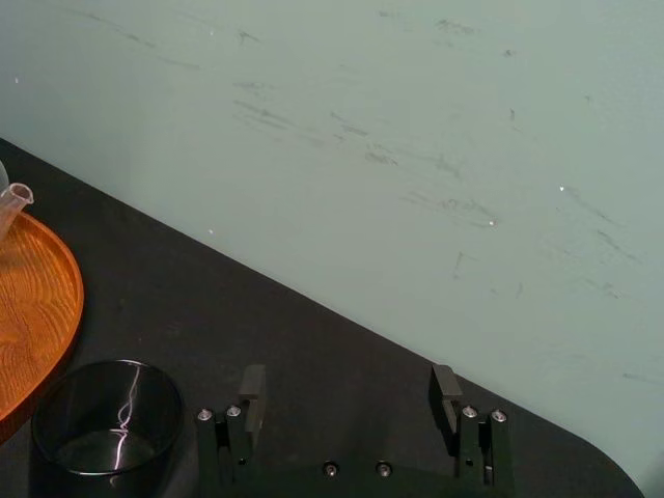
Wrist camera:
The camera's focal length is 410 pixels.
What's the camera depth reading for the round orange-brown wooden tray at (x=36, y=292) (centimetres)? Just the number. 31.2
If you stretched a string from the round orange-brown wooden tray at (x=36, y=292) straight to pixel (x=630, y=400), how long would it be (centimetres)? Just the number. 53.8
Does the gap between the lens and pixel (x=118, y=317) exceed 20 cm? yes
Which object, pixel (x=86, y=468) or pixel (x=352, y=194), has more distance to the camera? pixel (x=352, y=194)
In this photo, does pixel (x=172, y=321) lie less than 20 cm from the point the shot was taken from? no
